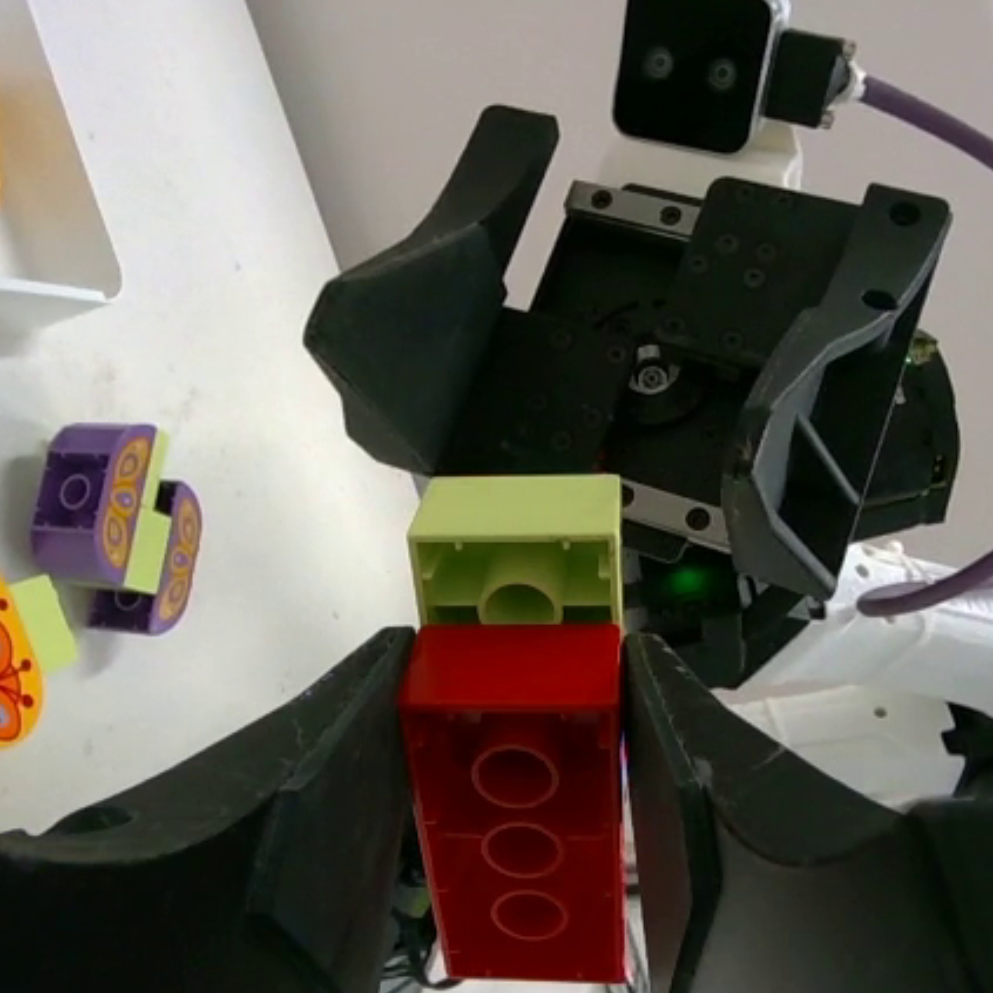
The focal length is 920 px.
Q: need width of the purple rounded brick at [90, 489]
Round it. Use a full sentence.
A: For the purple rounded brick at [90, 489], the width is 4 centimetres.
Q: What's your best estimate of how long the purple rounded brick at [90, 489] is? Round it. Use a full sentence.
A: The physical length of the purple rounded brick at [90, 489] comes to roughly 6 centimetres.
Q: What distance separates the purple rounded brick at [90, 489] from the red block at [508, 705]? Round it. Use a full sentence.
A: A straight line from the purple rounded brick at [90, 489] to the red block at [508, 705] would be 27 centimetres long.
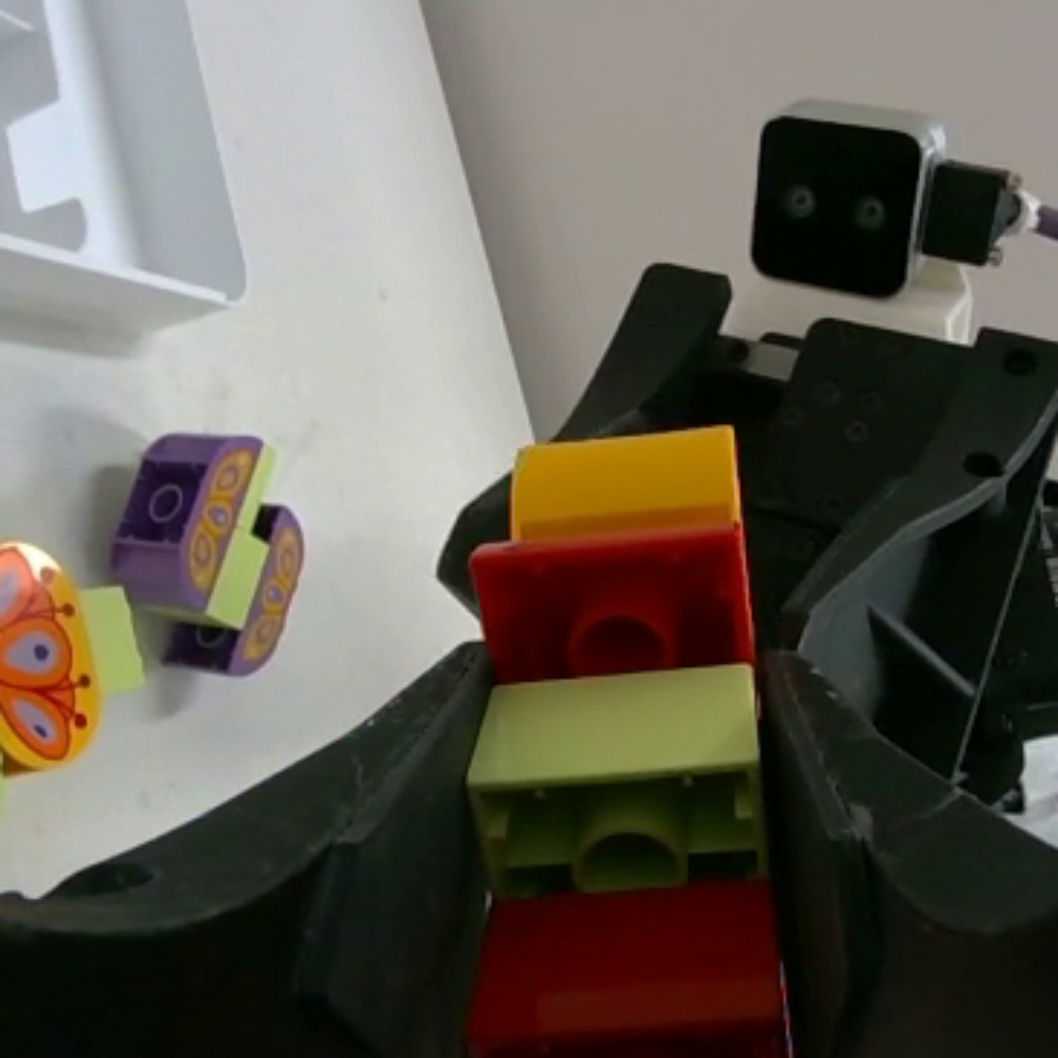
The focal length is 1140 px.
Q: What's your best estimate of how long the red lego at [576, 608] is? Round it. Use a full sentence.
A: The physical length of the red lego at [576, 608] comes to roughly 3 centimetres.
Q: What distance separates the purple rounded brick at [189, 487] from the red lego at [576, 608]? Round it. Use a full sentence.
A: A straight line from the purple rounded brick at [189, 487] to the red lego at [576, 608] would be 28 centimetres long.
